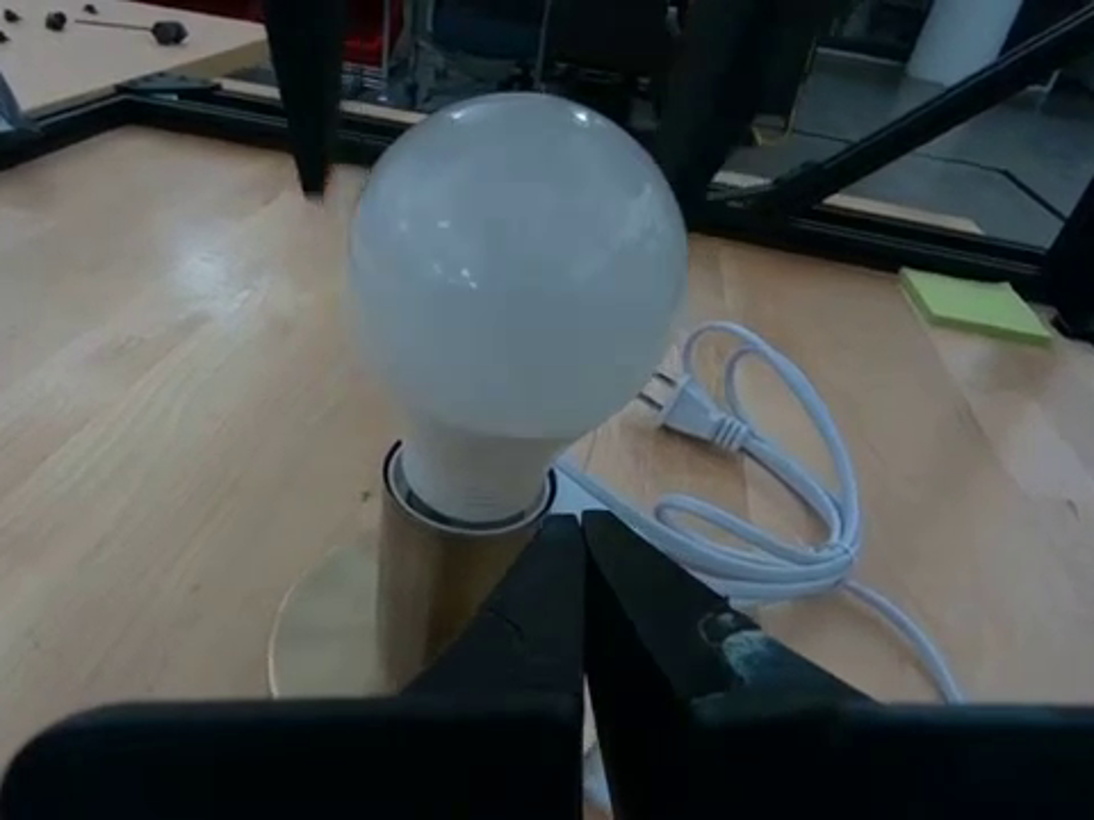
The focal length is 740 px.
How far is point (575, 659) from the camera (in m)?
0.06
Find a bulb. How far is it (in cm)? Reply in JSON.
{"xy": [518, 242], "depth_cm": 11.1}
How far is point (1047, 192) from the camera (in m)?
3.37
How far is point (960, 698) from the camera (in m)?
0.23
